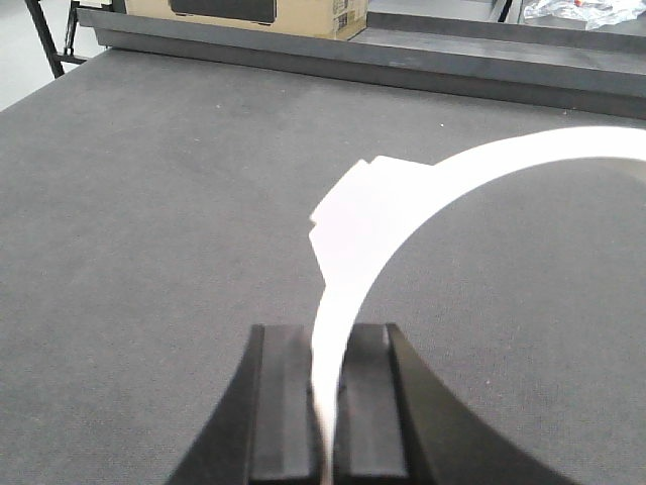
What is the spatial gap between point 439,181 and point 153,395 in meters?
0.385

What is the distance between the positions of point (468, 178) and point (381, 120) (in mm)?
751

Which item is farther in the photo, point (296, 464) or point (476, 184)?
point (476, 184)

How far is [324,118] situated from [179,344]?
0.492m

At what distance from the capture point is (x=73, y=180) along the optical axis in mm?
688

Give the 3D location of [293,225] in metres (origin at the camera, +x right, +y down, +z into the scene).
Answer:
(-0.035, 0.000, 0.619)

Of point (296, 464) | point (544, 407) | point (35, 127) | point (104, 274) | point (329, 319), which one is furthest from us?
point (35, 127)

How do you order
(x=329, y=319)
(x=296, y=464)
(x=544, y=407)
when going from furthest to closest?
(x=544, y=407), (x=329, y=319), (x=296, y=464)

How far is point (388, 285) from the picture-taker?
0.534m

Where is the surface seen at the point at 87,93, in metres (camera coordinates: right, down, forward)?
(-0.416, -0.235, 0.894)

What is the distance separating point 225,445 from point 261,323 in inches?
16.45

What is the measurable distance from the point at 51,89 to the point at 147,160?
33.3 cm

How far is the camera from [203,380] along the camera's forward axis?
0.434 metres

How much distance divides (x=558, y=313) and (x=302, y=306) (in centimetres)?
25.9

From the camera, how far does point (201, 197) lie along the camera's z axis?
2.144 ft

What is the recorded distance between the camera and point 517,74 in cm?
85.7

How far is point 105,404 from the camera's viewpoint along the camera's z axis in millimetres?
411

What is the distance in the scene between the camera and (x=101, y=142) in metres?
0.771

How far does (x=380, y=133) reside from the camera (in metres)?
0.798

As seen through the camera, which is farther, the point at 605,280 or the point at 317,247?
the point at 605,280

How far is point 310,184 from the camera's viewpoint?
2.286 feet

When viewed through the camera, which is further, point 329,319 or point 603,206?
point 603,206

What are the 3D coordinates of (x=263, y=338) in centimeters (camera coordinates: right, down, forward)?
(-1.2, 2.3, 10.4)
